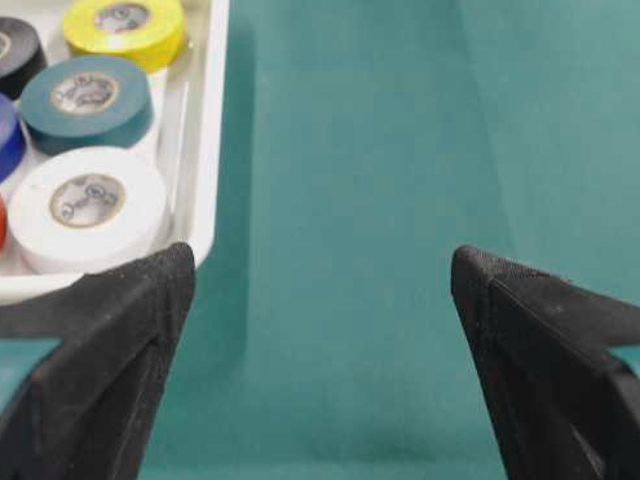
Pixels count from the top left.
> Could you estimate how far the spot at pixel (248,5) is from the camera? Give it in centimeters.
55.8 cm.
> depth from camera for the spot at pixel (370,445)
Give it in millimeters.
342 mm.
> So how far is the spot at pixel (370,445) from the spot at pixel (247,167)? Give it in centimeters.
17.5 cm.
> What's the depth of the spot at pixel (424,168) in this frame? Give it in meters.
0.449 m.
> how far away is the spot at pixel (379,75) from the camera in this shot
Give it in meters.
0.504 m.
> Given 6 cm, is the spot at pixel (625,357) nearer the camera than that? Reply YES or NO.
NO.
